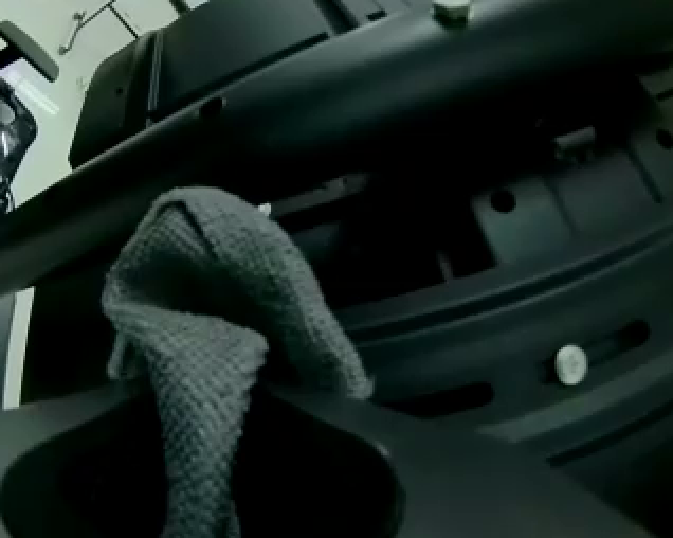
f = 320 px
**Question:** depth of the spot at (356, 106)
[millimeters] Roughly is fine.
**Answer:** It's 103 mm away.

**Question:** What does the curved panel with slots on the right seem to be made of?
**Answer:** It seems to be made of dark painted metal or hard plastic.

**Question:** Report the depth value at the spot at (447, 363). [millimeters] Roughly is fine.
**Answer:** The spot at (447, 363) sits about 111 mm away.

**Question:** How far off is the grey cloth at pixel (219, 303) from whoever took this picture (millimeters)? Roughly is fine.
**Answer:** I'd say 94 mm.

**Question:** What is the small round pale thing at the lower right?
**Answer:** It looks like the head of a bolt or fastener set in a slot.

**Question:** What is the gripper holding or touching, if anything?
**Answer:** It seems to be holding a grey, textured cloth.

